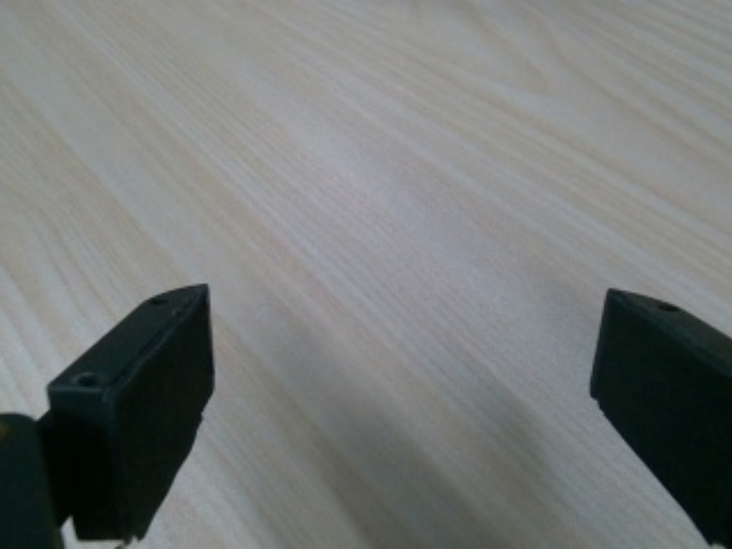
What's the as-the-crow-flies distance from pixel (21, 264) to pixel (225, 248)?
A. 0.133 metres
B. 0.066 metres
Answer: B.
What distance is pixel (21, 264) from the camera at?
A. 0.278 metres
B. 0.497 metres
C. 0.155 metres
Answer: C.
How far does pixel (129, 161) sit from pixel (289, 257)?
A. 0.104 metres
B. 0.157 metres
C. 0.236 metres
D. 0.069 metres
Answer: D.
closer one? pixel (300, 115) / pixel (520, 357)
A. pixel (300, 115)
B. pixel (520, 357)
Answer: B.
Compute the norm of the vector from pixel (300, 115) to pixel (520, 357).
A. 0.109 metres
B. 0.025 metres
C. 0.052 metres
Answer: A.
